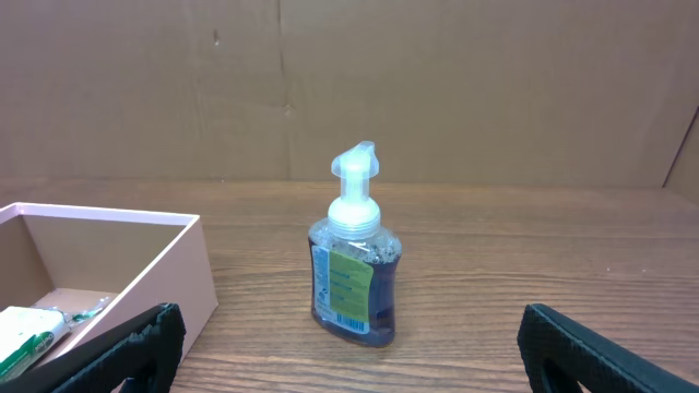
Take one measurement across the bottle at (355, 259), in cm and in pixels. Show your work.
Actual size: about 17.0 cm
Opposite edges: (355, 146), (355, 342)
Size in pixels = 342 - 146 = 196 px
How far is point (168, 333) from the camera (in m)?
0.090
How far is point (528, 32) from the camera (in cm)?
52.1
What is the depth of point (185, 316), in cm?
29.5
